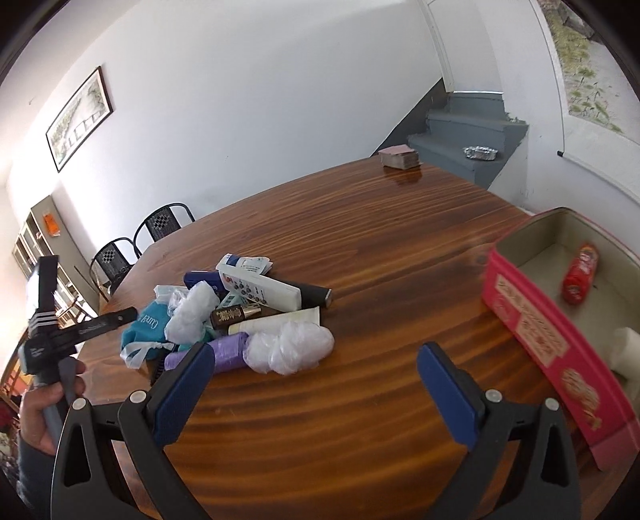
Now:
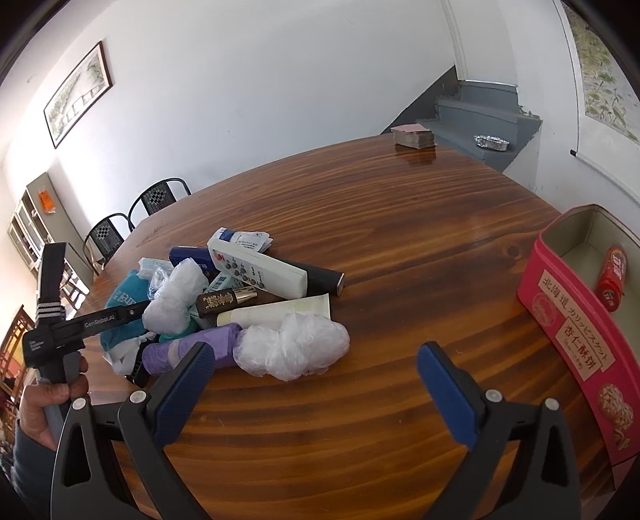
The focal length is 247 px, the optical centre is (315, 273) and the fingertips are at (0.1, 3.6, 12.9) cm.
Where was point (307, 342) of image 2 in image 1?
[299, 341]
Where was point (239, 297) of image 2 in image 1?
[246, 312]
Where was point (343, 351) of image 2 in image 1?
[329, 348]
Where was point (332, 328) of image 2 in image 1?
[318, 330]
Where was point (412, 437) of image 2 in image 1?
[386, 414]
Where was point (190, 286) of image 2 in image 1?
[205, 304]
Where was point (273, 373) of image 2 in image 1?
[274, 368]
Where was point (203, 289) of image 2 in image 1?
[216, 306]
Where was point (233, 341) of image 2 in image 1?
[242, 345]
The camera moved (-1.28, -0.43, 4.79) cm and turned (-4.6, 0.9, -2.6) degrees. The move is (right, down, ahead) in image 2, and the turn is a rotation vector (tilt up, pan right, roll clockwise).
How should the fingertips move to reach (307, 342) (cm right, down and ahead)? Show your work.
Match in image 1: (299, 341)
Lens distortion: small
With the camera's turn undone = (299, 341) rotated by (4.6, -0.9, 2.6) degrees = (293, 319)
Disparity in y = 319 - 342 = -23 px
Pixels from centre = 319 - 273 = 46 px
Depth = (focal length × move down - pixels from centre × move ahead) / disparity = (247 × (-0.43) - 46 × 4.79) / (-23) = (-106.21 - 220.34) / (-23) = -326.55 / (-23) = 14.2 cm
Right of the camera = (x - centre x) × depth / focal length = (307 - 315) × 14.2 / 247 = -0.5 cm
Down from the camera = (y - centre y) × depth / focal length = (342 - 273) × 14.2 / 247 = 4.0 cm
Offset = (right, down, depth) - fingertips = (-0.5, 4.0, 14.2) - (0.1, 3.6, 12.9) = (-0.6, 0.4, 1.3) cm
Between the fingers? maybe
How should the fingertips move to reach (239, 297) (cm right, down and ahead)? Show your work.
Match in image 1: (246, 312)
Lens distortion: small
With the camera's turn undone = (246, 312) rotated by (4.6, -0.9, 2.6) degrees = (241, 289)
Disparity in y = 289 - 297 = -8 px, too small to triangulate
Estimated depth ≈ 22.2 cm
Right of the camera ≈ -7.1 cm
Down from the camera ≈ 2.2 cm
Offset = (right, down, depth) - fingertips = (-7.1, 2.2, 22.2) - (0.1, 3.6, 12.9) = (-7.2, -1.4, 9.3) cm
Between the fingers? no
